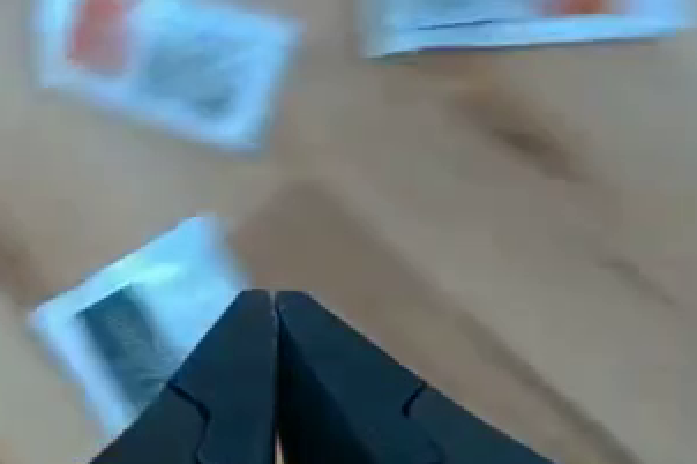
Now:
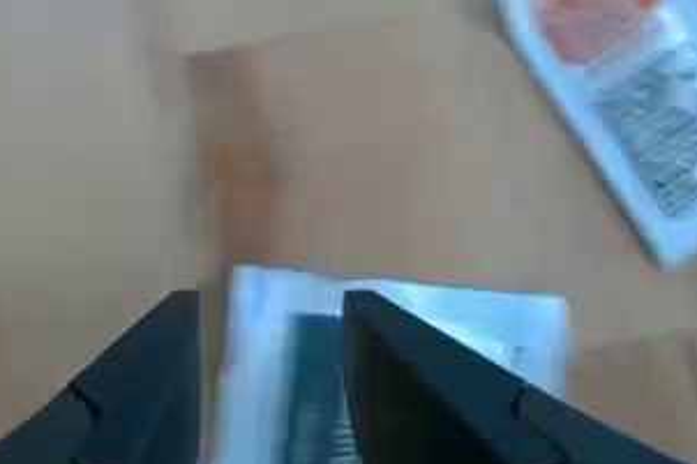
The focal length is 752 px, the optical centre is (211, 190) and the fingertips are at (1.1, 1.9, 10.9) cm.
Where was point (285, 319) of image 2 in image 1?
[76, 320]
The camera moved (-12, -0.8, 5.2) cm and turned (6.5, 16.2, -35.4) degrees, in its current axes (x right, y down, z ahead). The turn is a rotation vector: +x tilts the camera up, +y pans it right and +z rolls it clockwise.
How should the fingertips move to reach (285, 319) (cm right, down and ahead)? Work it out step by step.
Match in image 1: (76, 320)
Lens distortion: small
Corrected for the turn = (76, 320) rotated by (-6.5, -16.2, 35.4) degrees = (-241, 238)
Parallax in x = -241 - 285 = -526 px
Pixels from centre = -241 - 211 = -452 px
Depth = (focal length * move right - pixels from centre * move ahead) / parallax = (752 * (-12) - (-452) * 5.2) / (-526) = (-9024 - (-2350.4)) / (-526) = -6673.6 / (-526) = 12.7 cm
Right of the camera = (x - centre x) * depth / focal length = (285 - 211) * 12.7 / 752 = 1.2 cm
Down from the camera = (y - centre y) * depth / focal length = (319 - 190) * 12.7 / 752 = 2.2 cm
Offset = (right, down, depth) - fingertips = (1.2, 2.2, 12.7) - (1.1, 1.9, 10.9) = (0.1, 0.3, 1.8) cm
Is that point where the fingertips would close? no
